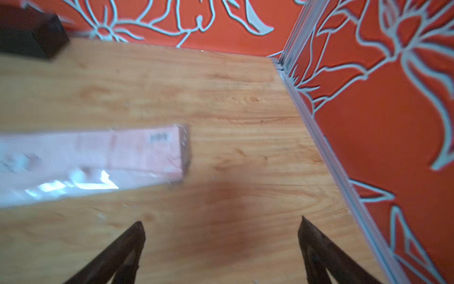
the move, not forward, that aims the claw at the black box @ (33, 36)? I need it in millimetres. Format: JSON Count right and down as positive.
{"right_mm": -292, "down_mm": -110}
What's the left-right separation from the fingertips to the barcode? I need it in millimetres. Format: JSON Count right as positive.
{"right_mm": -96}
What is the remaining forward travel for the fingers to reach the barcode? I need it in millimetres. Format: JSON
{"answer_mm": 143}
